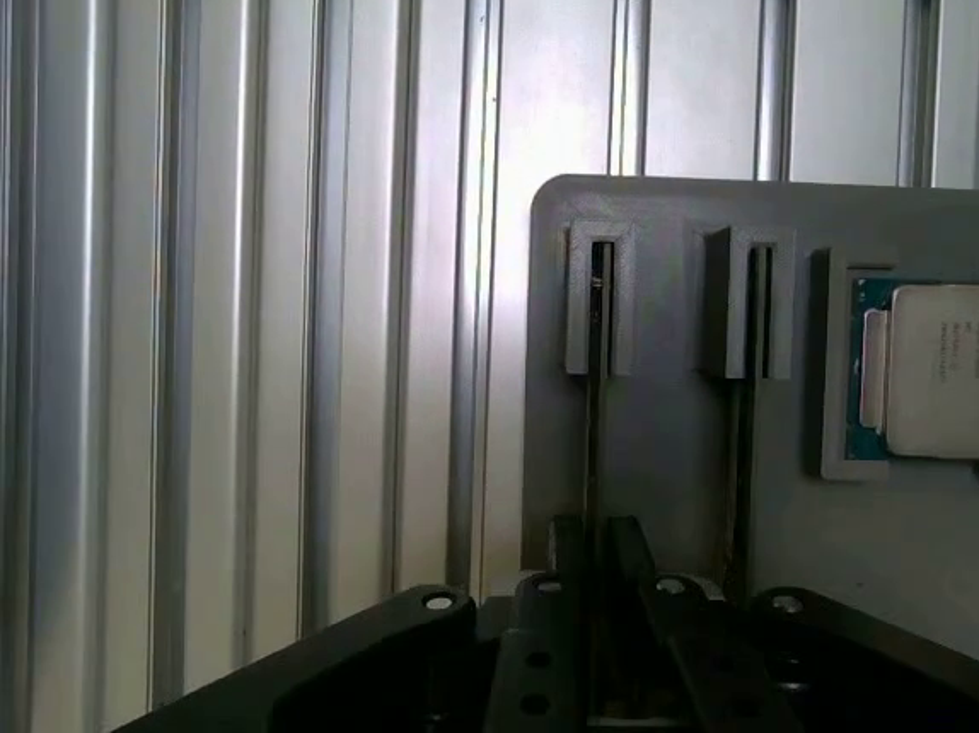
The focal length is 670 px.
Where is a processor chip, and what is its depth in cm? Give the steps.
Location: (952, 367)
Opposite edges: (951, 459), (956, 285)
Size in pixels = √((956 − 951)² + (459 − 285)²) = 174 px
True size ≈ 4.3 cm
Depth = focal length × true size ÷ size in pixels = 670 × 4.3 ÷ 174 = 16.6 cm
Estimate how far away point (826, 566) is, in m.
0.18
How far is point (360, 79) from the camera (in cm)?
17.9
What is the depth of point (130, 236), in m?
0.18
